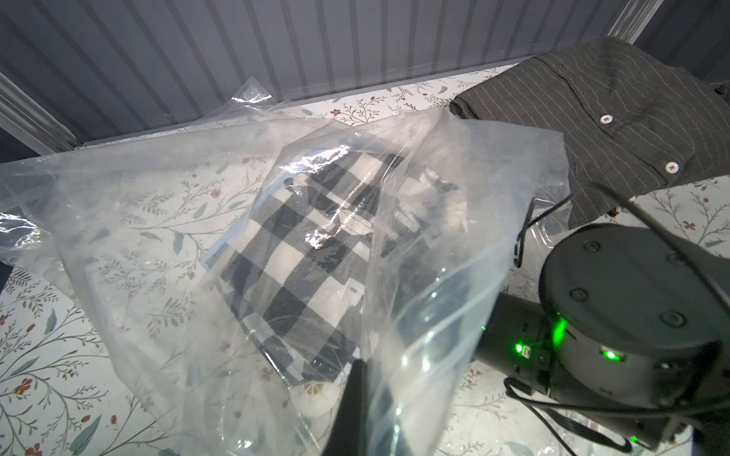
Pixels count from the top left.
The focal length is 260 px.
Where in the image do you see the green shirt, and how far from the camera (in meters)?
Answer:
No green shirt in view, so I can't say.
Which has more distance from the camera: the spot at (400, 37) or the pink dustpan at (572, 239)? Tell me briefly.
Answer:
I can't find the pink dustpan in this picture.
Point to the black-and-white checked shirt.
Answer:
(292, 253)
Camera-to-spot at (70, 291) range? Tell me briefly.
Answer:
Approximately 0.341 m.
